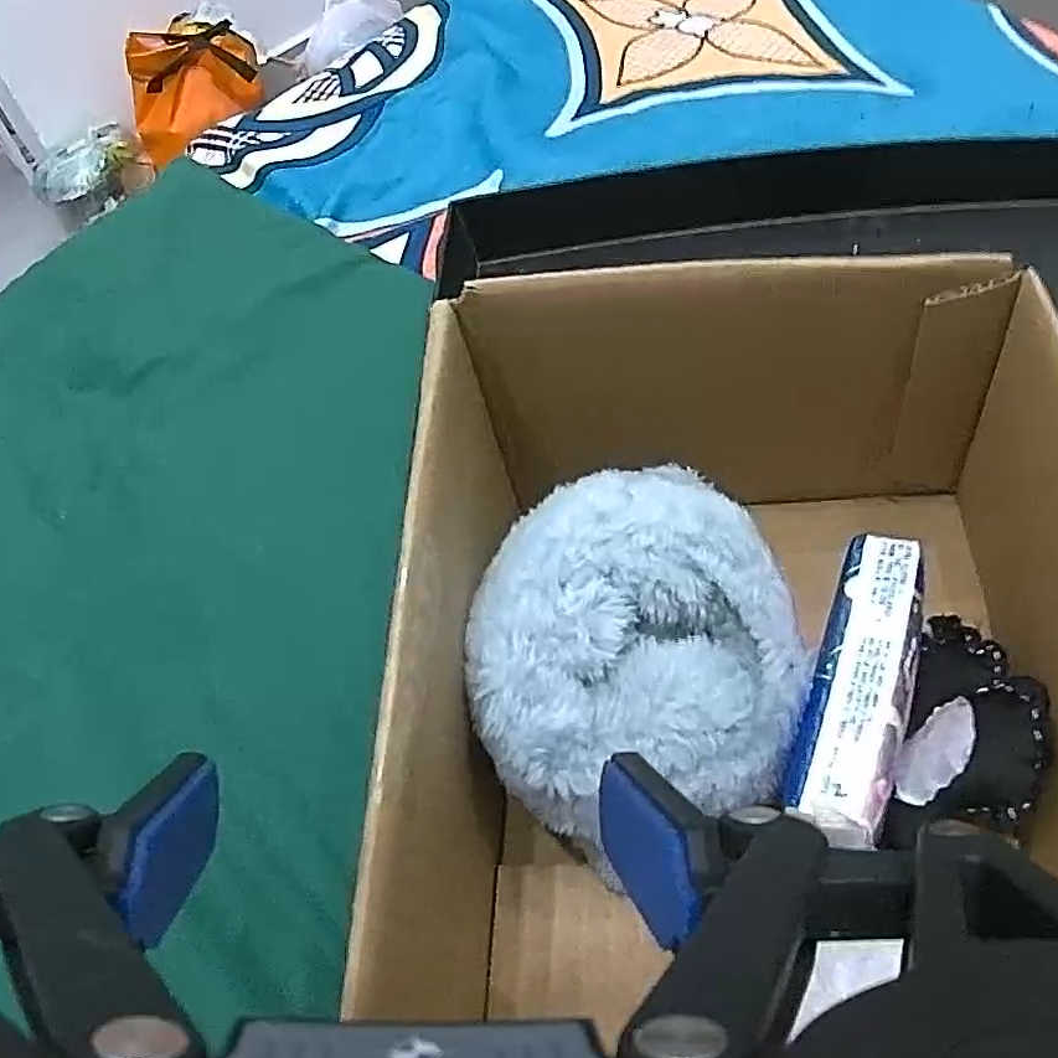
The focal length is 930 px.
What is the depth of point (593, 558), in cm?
19.5
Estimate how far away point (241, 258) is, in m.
0.45
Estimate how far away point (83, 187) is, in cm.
121.0
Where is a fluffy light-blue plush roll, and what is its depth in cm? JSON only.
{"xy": [634, 614], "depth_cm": 19.4}
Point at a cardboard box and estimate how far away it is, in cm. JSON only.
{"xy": [882, 396], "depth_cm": 22.9}
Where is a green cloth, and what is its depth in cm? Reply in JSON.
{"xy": [103, 542], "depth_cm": 37.2}
